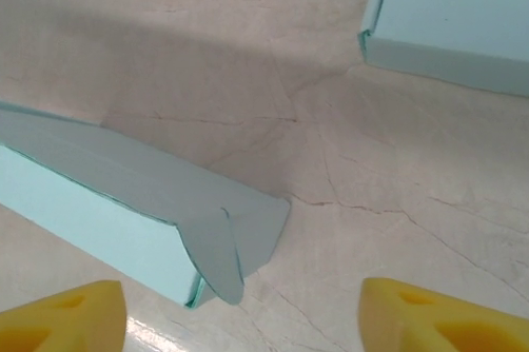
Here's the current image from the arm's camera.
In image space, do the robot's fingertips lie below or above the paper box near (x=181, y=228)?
below
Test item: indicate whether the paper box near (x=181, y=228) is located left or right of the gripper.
left
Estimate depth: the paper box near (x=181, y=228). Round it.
roughly 5 in
